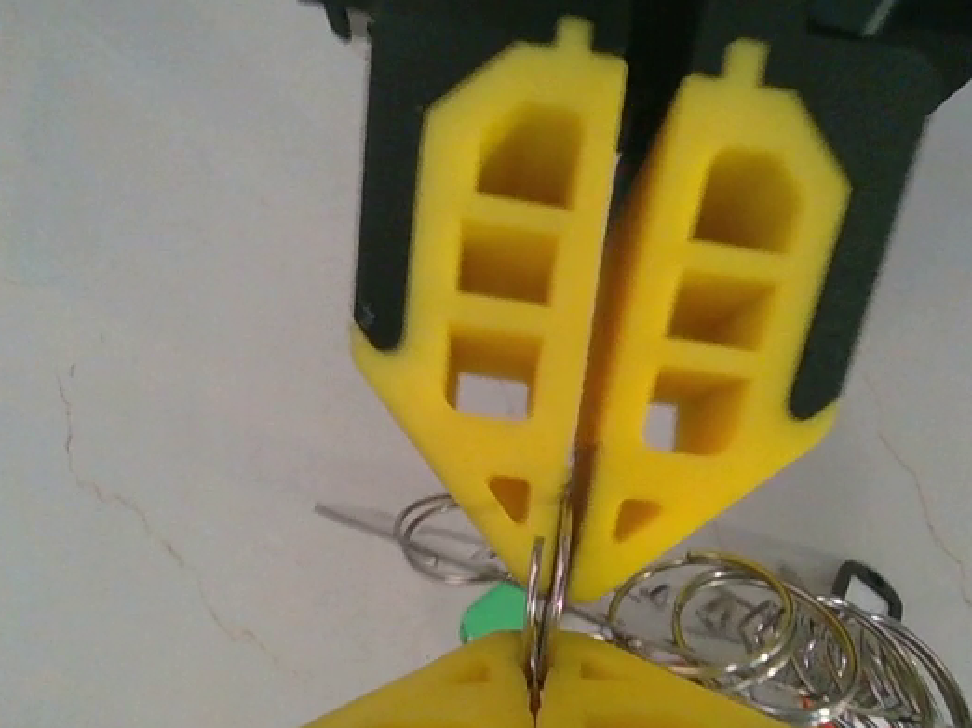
**How far ahead along the tool axis is the green tag at column 496, row 611 from the TCP?
1. 9 inches
2. 2 inches
3. 3 inches
4. 5 inches**
4. 5 inches

**The green tag at column 496, row 611 — left of the gripper or not?
1. No
2. Yes**
2. Yes

